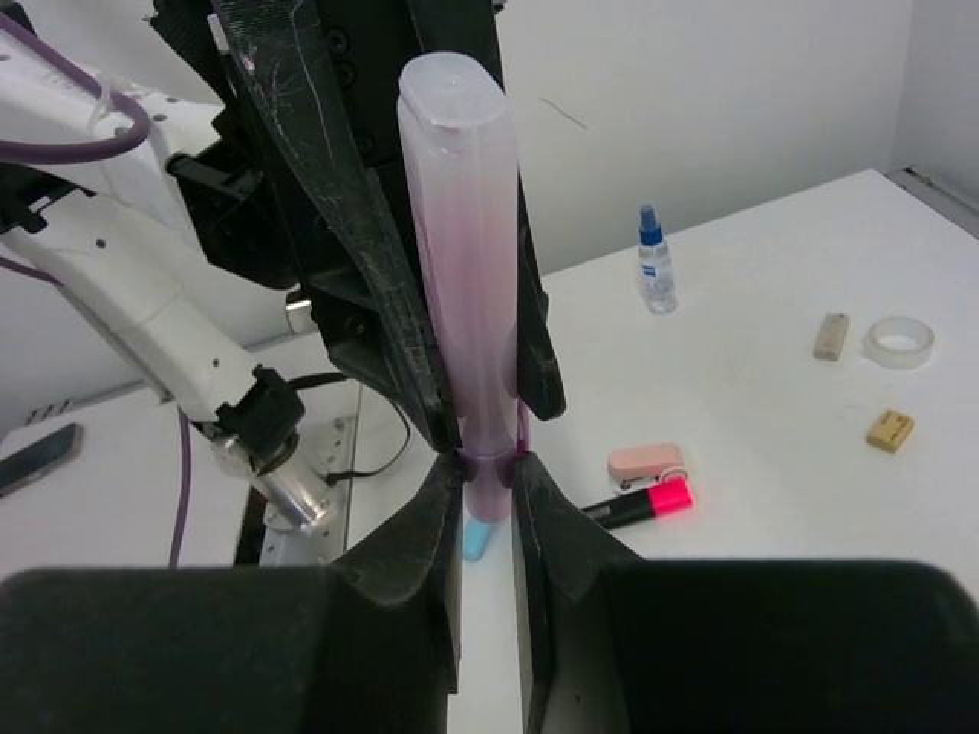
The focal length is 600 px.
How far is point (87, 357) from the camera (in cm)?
90.4
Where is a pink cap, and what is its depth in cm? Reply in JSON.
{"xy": [670, 496], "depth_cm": 49.2}
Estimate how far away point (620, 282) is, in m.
0.740
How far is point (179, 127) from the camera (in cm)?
30.7
